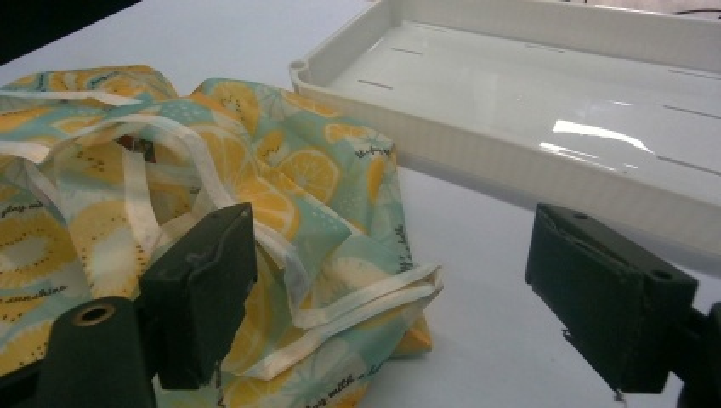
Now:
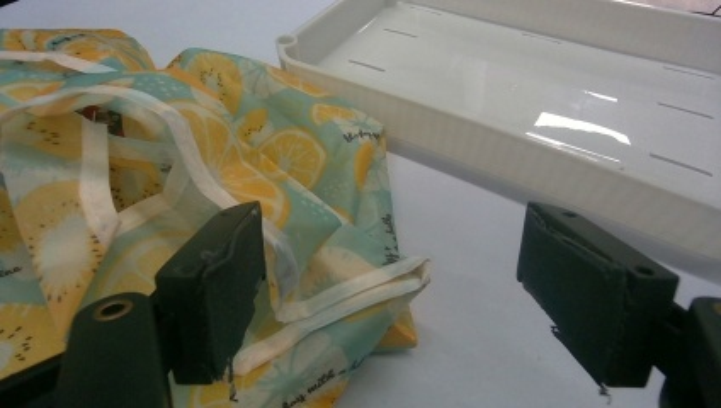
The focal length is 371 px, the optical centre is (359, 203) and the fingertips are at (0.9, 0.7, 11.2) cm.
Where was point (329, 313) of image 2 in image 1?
[346, 319]
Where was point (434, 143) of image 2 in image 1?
[443, 156]
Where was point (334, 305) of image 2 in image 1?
[350, 311]
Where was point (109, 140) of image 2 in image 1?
[146, 166]
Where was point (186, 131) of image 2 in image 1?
[204, 152]
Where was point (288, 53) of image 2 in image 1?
[300, 77]
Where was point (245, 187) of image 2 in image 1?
[259, 202]
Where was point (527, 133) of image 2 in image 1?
[534, 141]
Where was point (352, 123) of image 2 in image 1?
[363, 140]
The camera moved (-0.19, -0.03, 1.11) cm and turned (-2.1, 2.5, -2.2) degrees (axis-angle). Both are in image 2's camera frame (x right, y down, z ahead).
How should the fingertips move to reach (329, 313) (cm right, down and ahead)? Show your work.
Same point in image 1: (346, 319)
Lens distortion: small
Without the rotation = (346, 319) rotated by (2.1, -2.5, 2.2) degrees = (326, 304)
Parallax in y = 304 - 313 = -9 px, too small to triangulate
Depth ~ 14.5 cm
Right of the camera = (x - centre x) * depth / focal length = (329 - 359) * 14.5 / 371 = -1.2 cm
Down from the camera = (y - centre y) * depth / focal length = (313 - 203) * 14.5 / 371 = 4.3 cm
Offset = (right, down, depth) - fingertips = (-1.2, 4.3, 14.5) - (0.9, 0.7, 11.2) = (-2.1, 3.6, 3.3) cm
Would the fingertips close on that exact spot? no
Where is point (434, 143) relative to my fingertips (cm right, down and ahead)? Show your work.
Same point in image 1: (443, 156)
Lens distortion: small
Without the rotation = (443, 156) rotated by (2.1, -2.5, 2.2) degrees = (429, 146)
Parallax in x = 429 - 434 = -5 px, too small to triangulate
Depth ~ 23.8 cm
Right of the camera = (x - centre x) * depth / focal length = (434 - 359) * 23.8 / 371 = 4.8 cm
Down from the camera = (y - centre y) * depth / focal length = (143 - 203) * 23.8 / 371 = -3.8 cm
Offset = (right, down, depth) - fingertips = (4.8, -3.8, 23.8) - (0.9, 0.7, 11.2) = (3.9, -4.5, 12.6) cm
Would the fingertips close on that exact spot? no
